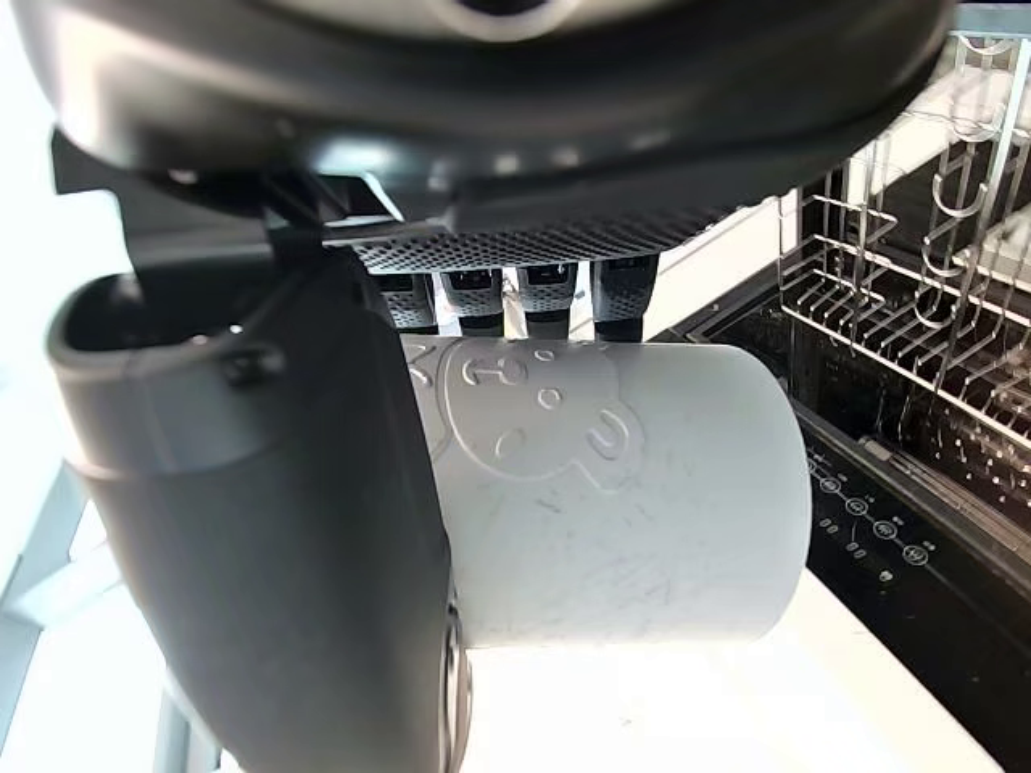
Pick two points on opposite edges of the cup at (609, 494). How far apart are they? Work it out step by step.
Real size ≈ 5.7 cm
Edges: (604, 343), (615, 642)
Apparent size = √((615 - 604)² + (642 - 343)²) = 299 px
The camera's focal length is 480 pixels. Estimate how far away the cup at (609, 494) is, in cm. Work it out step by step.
Depth = focal length × real size / apparent size = 480 × 5.7 / 299 = 9.2 cm
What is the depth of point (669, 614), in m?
0.085
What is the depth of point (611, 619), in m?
0.084
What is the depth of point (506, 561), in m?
0.080
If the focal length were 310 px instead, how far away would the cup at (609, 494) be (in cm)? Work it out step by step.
Depth = focal length × real size / apparent size = 310 × 5.7 / 299 = 5.9 cm
